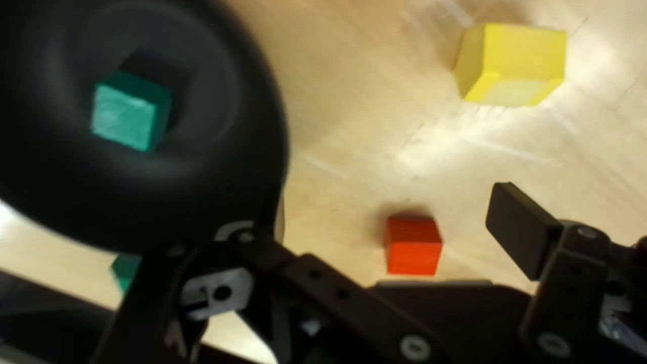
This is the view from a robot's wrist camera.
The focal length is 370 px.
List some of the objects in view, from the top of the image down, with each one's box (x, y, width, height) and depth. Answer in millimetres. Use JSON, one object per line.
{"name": "black bowl", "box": [0, 0, 288, 254], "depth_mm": 239}
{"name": "yellow block", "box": [454, 24, 113, 82], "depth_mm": 177}
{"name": "green cube", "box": [91, 71, 81, 81], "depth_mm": 203}
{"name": "red cube", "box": [385, 218, 57, 58], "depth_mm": 268}
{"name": "green cube", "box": [111, 254, 30, 39], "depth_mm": 287}

